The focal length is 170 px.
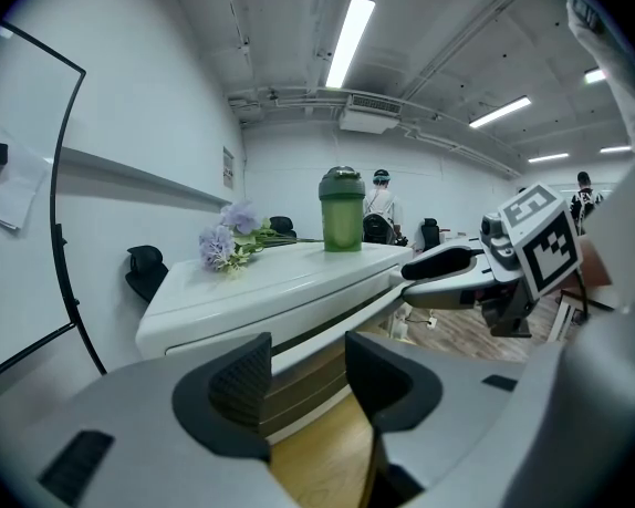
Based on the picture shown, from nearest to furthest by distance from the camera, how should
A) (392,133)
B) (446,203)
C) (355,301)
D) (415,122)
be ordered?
(355,301) < (415,122) < (392,133) < (446,203)

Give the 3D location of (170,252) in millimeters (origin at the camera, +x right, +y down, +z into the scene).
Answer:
(-1213, -5, 1102)

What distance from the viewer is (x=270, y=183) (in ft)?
9.278

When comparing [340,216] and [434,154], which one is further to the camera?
[434,154]

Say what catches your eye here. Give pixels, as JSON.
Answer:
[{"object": "door", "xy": [321, 330]}]

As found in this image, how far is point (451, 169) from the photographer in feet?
10.542

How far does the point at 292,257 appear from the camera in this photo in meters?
0.270

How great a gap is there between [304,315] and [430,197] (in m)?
4.223

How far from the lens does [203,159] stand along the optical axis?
135.2cm

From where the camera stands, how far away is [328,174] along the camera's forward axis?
0.903ft

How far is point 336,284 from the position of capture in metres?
0.185

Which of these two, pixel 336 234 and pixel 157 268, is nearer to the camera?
pixel 336 234

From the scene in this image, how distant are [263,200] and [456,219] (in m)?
4.432

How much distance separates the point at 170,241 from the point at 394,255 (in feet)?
5.210

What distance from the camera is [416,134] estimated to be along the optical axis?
102.39 inches

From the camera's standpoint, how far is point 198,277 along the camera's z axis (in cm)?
18.3

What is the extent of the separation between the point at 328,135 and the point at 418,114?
181.4cm

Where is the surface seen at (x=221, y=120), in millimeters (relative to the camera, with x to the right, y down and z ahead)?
(-1255, -1798, 1655)
